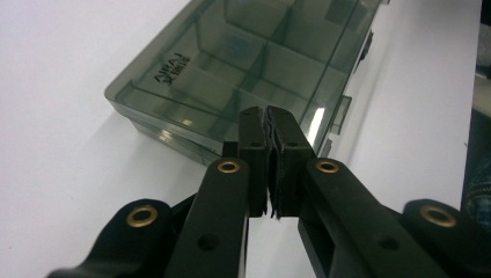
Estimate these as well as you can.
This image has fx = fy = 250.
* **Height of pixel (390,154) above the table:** 0 centimeters
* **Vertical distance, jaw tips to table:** 9 centimeters
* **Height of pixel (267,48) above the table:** 4 centimeters
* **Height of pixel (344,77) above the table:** 4 centimeters
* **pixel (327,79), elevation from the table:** 4 centimeters
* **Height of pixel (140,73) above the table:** 4 centimeters
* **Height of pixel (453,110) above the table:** 0 centimeters
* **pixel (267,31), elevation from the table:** 4 centimeters
